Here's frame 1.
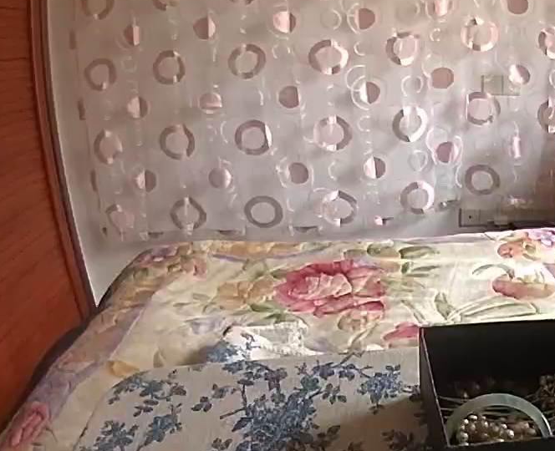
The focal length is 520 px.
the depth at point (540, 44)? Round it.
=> Approximately 1.9 meters
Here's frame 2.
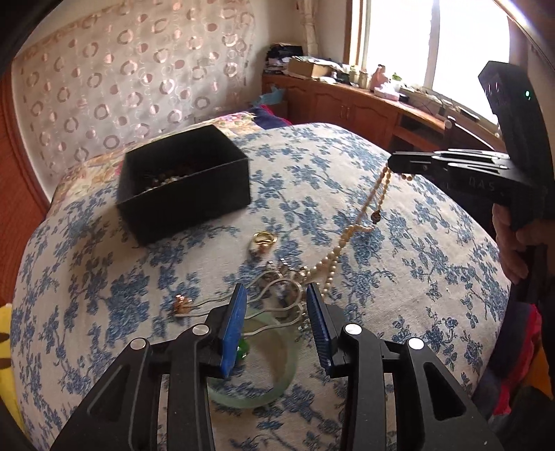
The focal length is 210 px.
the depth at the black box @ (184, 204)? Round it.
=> Approximately 0.2 meters
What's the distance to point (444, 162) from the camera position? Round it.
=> Approximately 0.1 meters
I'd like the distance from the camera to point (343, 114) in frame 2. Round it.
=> Approximately 1.3 meters
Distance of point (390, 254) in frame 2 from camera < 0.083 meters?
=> No
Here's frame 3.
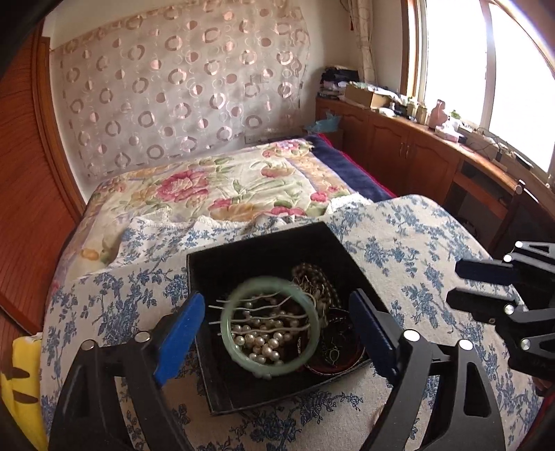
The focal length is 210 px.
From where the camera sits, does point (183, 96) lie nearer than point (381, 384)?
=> No
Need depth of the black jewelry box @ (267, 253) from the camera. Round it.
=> Approximately 0.2 meters
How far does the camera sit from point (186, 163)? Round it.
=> Approximately 1.1 meters
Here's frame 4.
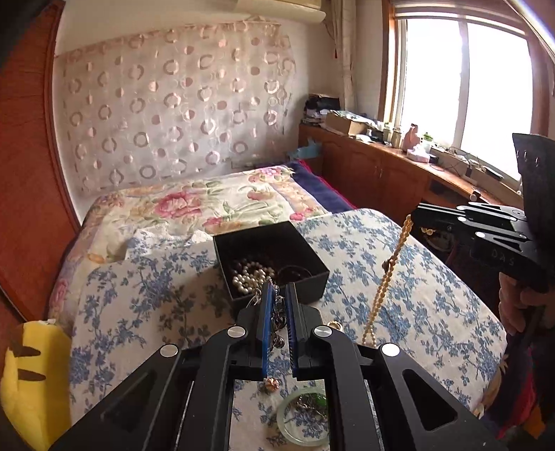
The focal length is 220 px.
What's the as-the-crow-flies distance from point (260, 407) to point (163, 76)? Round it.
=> Approximately 2.2 meters
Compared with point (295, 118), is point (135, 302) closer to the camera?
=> Yes
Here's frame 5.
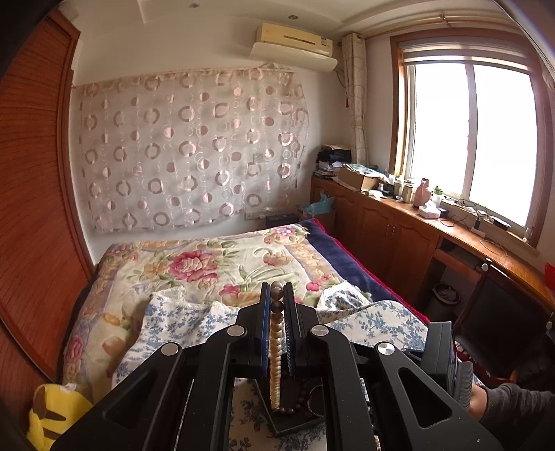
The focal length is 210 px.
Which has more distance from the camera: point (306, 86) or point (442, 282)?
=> Point (306, 86)
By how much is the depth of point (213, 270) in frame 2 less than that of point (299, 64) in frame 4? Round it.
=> 1.6 meters
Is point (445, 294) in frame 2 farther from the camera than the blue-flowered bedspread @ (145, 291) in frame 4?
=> No
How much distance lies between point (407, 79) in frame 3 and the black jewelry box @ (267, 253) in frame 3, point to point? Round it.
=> Approximately 2.0 meters
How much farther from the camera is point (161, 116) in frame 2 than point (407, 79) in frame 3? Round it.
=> 0.4 meters
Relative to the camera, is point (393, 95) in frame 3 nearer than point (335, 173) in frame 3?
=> No
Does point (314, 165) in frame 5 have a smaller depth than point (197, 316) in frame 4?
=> No
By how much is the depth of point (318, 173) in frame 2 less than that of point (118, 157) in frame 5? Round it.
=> 1.1 meters
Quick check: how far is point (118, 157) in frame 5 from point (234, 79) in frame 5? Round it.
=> Approximately 1.3 meters
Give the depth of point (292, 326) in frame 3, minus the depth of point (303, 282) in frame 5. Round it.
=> -0.9 meters
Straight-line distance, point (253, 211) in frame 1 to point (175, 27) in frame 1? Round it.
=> Approximately 0.9 meters
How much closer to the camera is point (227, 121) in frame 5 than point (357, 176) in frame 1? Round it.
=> 0.5 meters
